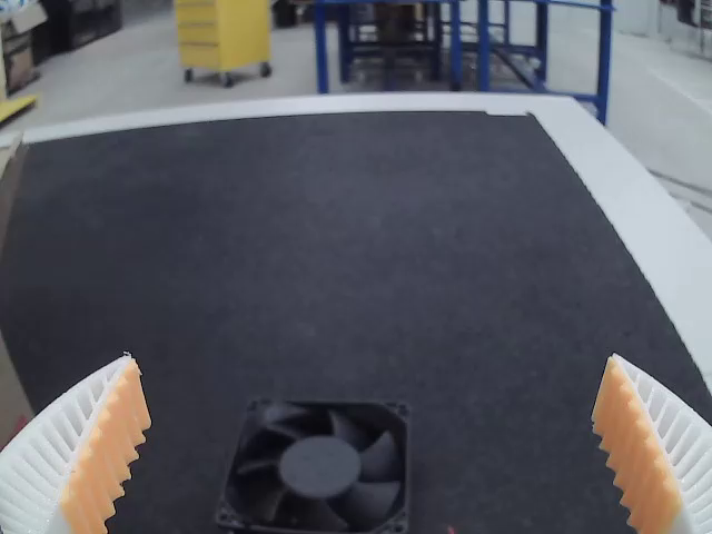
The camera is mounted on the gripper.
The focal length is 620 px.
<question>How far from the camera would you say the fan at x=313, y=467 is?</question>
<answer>From the lens, the fan at x=313, y=467 is about 0.30 m away.</answer>
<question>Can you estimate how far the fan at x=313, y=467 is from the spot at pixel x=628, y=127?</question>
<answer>The actual distance between the spot at pixel x=628, y=127 and the fan at x=313, y=467 is close to 3.25 m.</answer>
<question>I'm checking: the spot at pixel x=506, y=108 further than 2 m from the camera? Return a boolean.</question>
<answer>false</answer>
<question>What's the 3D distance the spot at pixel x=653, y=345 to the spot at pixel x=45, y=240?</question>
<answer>distance from the spot at pixel x=653, y=345 to the spot at pixel x=45, y=240 is roughly 0.63 m</answer>
